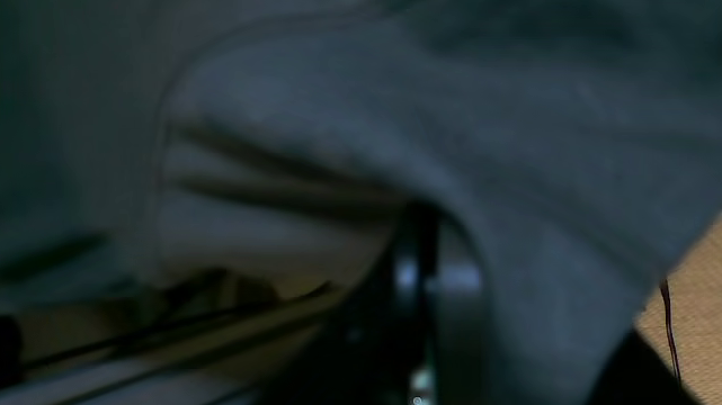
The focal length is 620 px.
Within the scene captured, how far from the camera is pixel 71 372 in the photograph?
373 mm

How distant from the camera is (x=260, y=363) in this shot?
44.3 cm

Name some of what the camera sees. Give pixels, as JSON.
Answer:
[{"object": "cloth", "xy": [377, 68]}]

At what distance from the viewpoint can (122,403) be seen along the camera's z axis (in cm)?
37.9

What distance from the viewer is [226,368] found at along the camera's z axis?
426 mm

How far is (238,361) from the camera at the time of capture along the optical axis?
1.422 ft
